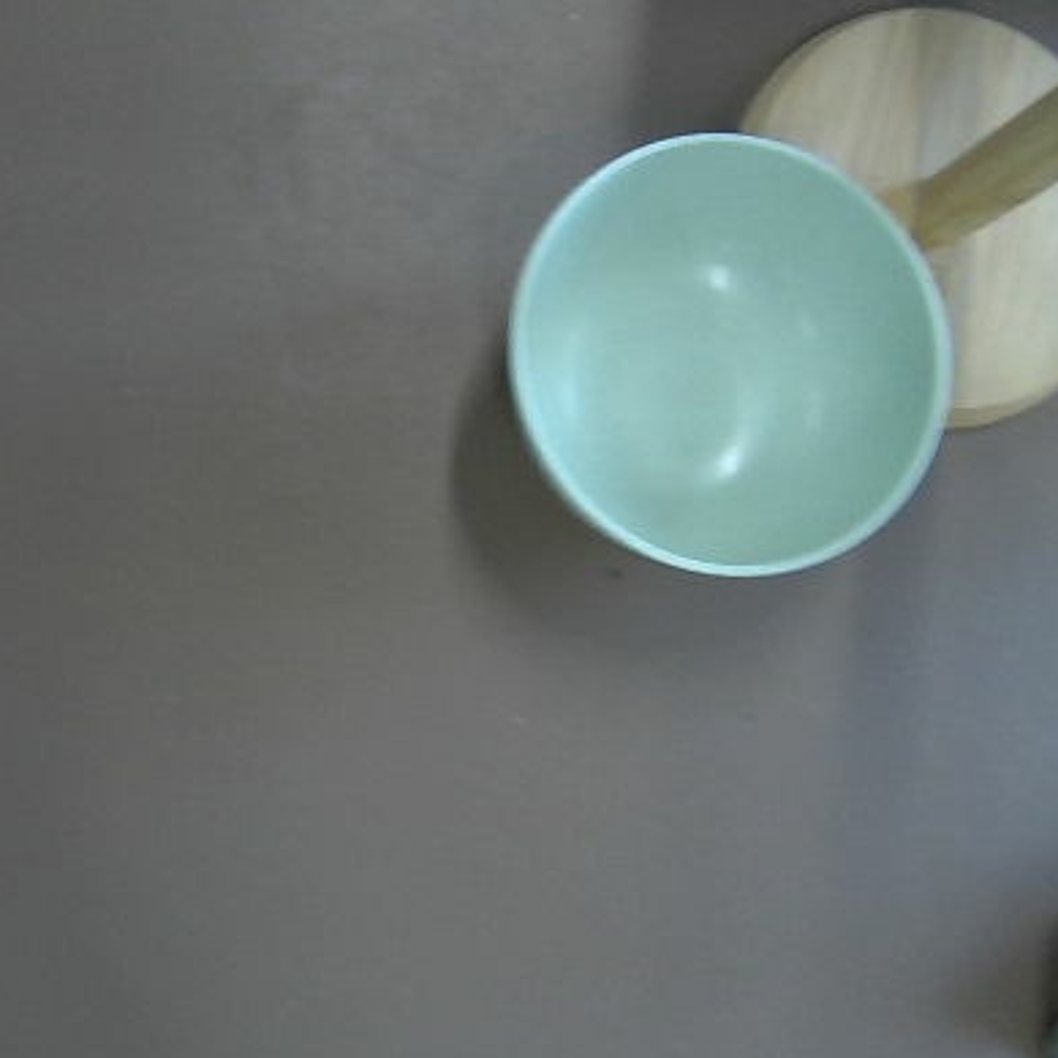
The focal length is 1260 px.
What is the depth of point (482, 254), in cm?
42.2
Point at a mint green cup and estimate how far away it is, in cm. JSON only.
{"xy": [727, 338], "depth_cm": 41.8}
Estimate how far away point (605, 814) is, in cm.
40.7
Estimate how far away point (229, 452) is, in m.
0.403
